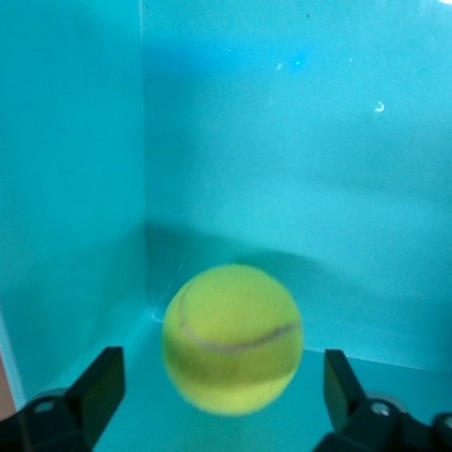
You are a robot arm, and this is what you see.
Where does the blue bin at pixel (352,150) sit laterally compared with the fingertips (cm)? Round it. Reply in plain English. Compared with the fingertips, the blue bin at pixel (352,150) sits off to the side by 6 cm right.
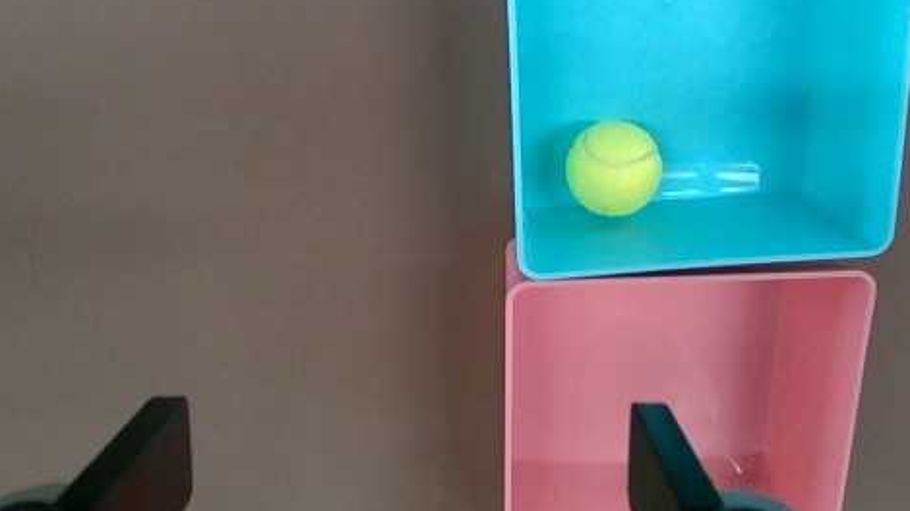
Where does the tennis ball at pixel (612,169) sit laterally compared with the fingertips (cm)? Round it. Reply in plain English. Compared with the fingertips, the tennis ball at pixel (612,169) sits off to the side by 11 cm right.
